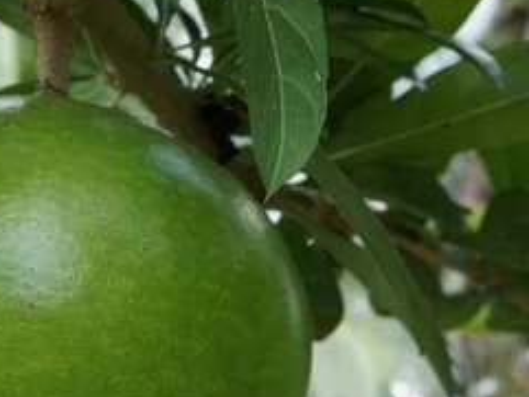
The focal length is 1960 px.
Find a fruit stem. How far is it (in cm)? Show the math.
Pixel: (53, 51)
Edges: (53, 12), (53, 91)
Span in the image = 91 − 12 = 79 px
True span ≈ 2.8 cm
Distance = focal length × true span / span in the image = 1960 × 2.8 / 79 = 69.5 cm
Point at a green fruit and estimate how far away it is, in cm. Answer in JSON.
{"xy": [42, 345], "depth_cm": 61.9}
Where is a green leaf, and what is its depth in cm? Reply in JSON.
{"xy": [268, 16], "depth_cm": 63.5}
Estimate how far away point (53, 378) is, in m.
0.617
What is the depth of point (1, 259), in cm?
62.4
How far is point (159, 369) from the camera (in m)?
0.627
